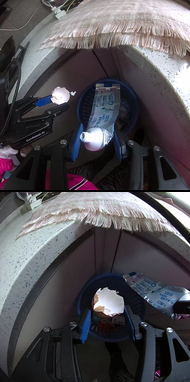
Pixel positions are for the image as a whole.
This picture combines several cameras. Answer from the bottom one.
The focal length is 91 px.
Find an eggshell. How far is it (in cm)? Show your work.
Location: (108, 301)
Opposite edges: (102, 317), (114, 290)
Size in the image = sqrt((114 - 102)**2 + (317 - 290)**2) = 30 px
Physical size ~ 3.8 cm
Depth = focal length * physical size / size in the image = 91 * 3.8 / 30 = 11.5 cm
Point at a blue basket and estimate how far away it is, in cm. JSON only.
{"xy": [133, 299], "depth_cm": 38.9}
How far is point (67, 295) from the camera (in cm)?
22.8
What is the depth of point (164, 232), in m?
0.117
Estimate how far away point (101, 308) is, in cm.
10.2
